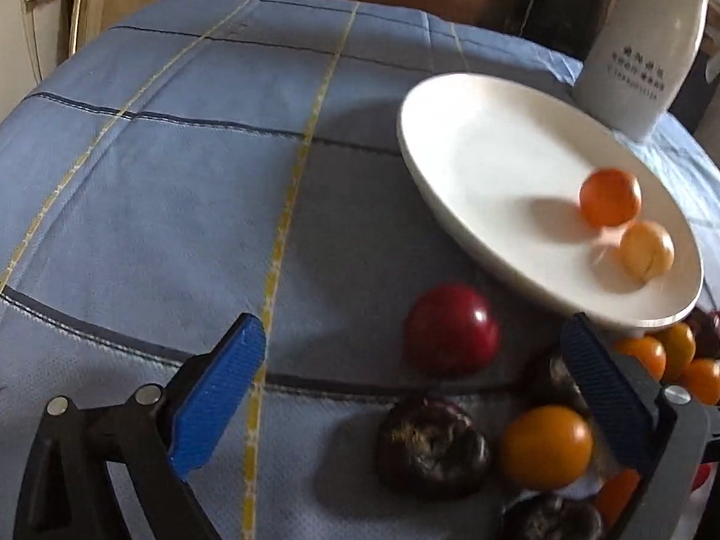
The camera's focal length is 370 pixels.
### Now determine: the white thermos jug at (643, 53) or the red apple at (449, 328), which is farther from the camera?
That's the white thermos jug.

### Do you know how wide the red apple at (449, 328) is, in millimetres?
About 39 millimeters.

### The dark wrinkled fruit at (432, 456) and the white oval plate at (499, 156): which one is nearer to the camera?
the dark wrinkled fruit

